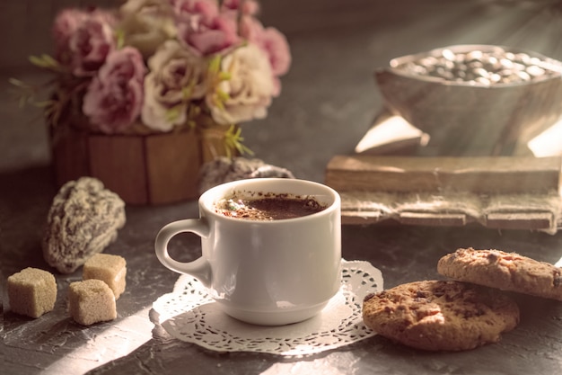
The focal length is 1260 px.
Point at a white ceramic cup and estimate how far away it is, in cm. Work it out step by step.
Location: (265, 254)
Edges: (155, 246), (340, 259)
Size in the image = √((340 − 155)² + (259 − 246)²) = 185 px
Actual size ≈ 8.5 cm
Distance = focal length × actual size / size in the image = 1260 × 8.5 / 185 = 57.9 cm
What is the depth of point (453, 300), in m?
0.586
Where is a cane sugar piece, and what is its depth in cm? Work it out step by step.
Location: (31, 291)
Edges: (8, 290), (56, 293)
Size in the image = √((56 − 8)² + (293 − 290)²) = 48 px
Actual size ≈ 2.3 cm
Distance = focal length × actual size / size in the image = 1260 × 2.3 / 48 = 60.4 cm
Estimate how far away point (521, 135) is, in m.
0.776
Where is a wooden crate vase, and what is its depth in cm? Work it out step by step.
Location: (136, 162)
Edges: (52, 158), (223, 155)
Size in the image = √((223 − 52)² + (158 − 155)²) = 171 px
Actual size ≈ 10.5 cm
Distance = focal length × actual size / size in the image = 1260 × 10.5 / 171 = 77.4 cm
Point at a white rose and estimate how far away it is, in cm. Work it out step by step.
Location: (171, 85)
Edges: (156, 129), (184, 48)
Size in the image = √((184 − 156)² + (129 − 48)²) = 86 px
Actual size ≈ 5.1 cm
Distance = focal length × actual size / size in the image = 1260 × 5.1 / 86 = 74.7 cm
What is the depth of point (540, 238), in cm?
69.0
